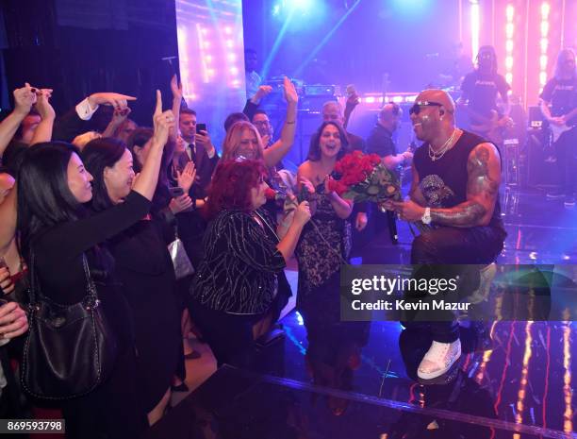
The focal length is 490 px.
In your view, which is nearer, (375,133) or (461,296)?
(461,296)

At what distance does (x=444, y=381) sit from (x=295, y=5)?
15.7 m

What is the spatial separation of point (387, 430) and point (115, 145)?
2208mm

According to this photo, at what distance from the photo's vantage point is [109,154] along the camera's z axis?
8.95 feet

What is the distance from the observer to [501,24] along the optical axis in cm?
1590

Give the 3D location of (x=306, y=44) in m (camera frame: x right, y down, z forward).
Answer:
(0.66, -6.30, 17.70)

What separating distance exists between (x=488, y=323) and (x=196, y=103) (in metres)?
5.04

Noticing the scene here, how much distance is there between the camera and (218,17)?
7543 mm

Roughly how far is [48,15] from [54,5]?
116 mm

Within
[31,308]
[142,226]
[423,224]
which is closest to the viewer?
[31,308]

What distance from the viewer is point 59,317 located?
2.14 m

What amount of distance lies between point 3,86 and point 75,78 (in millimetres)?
747

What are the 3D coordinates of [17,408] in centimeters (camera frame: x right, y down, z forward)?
(-128, 89, 232)

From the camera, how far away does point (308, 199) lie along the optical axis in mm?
4305

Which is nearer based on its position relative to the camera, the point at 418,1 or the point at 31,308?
the point at 31,308

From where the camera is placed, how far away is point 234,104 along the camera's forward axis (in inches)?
314

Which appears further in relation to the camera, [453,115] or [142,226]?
[453,115]

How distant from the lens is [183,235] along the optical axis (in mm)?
4258

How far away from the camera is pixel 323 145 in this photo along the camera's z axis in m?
4.76

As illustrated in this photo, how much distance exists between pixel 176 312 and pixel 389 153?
4607 mm

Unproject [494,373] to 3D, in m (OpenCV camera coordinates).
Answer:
(1.39, 1.04, 3.32)

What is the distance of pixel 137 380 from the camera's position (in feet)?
8.87

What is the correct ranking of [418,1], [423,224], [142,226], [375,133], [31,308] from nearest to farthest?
[31,308]
[142,226]
[423,224]
[375,133]
[418,1]
